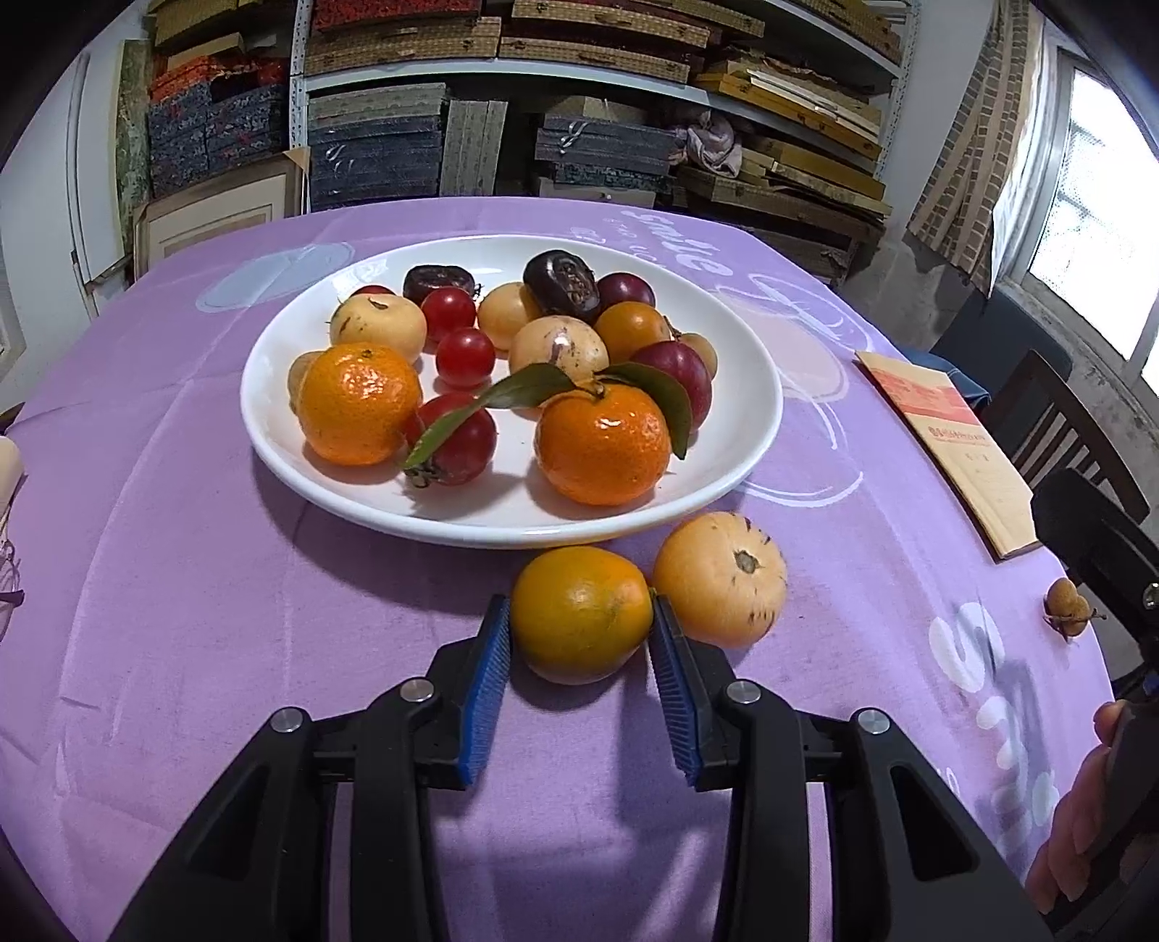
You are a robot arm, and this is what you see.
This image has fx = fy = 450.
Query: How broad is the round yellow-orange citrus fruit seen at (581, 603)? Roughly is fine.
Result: It measures about 4 cm.
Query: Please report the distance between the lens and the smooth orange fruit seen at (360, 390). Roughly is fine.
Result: I'd say 13 cm.
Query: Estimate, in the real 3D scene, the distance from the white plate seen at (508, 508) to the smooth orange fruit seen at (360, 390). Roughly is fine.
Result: I'd say 7 cm.
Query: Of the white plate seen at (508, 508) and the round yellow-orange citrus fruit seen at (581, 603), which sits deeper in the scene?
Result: The white plate.
